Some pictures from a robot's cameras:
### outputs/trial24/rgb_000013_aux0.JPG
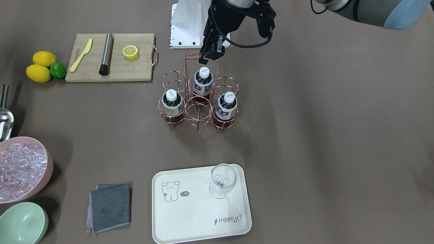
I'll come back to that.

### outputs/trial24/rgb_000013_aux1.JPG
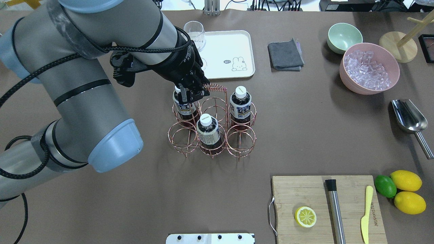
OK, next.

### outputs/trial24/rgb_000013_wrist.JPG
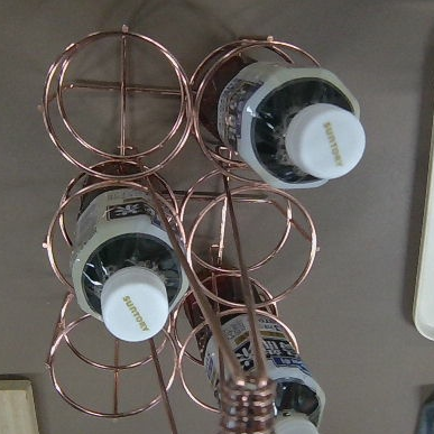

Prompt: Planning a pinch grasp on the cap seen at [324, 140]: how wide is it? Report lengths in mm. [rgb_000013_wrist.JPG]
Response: 37

